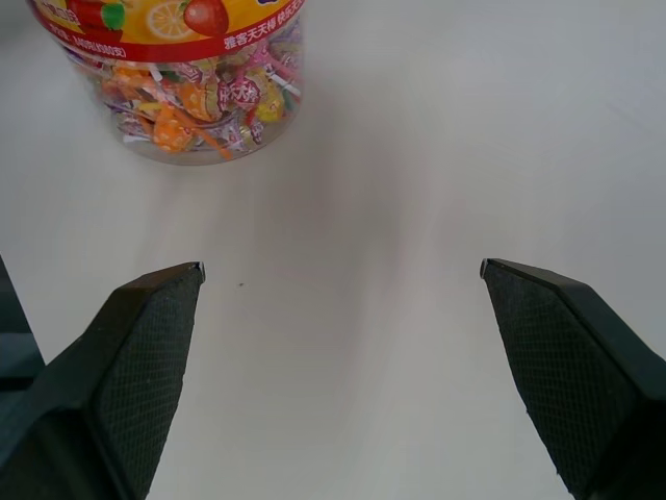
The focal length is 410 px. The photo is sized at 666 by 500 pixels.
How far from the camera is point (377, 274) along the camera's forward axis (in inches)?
8.43

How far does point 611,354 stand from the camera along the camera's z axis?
0.061 m

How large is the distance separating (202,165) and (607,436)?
0.235 meters

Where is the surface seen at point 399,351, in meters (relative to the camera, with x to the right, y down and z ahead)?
(0.035, 0.048, 0.194)

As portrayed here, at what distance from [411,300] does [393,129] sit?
0.116 m

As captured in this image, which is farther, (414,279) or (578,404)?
(414,279)

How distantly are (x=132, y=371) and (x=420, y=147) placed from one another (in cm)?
22.8

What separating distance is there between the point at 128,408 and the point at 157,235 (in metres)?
0.180

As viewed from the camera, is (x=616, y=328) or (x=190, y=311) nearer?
(x=616, y=328)

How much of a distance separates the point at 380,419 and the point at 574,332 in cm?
12.5

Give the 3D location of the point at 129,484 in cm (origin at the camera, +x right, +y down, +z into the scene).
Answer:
(-3.0, 3.7, 6.3)

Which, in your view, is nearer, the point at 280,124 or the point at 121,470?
the point at 121,470

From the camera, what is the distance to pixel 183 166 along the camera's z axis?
0.255 meters

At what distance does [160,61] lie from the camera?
0.181m

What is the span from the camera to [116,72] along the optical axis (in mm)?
190

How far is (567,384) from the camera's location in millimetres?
69

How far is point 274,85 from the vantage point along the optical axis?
0.743 ft

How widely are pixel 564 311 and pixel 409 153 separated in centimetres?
19.7

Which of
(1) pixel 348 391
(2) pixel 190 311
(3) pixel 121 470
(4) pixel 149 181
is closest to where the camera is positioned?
(3) pixel 121 470

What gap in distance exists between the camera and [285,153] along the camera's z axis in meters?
0.258

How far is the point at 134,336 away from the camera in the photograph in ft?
0.216

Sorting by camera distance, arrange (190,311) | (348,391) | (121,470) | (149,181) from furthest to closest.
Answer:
(149,181)
(348,391)
(190,311)
(121,470)

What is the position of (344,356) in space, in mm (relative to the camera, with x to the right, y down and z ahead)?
(9, 50, 192)
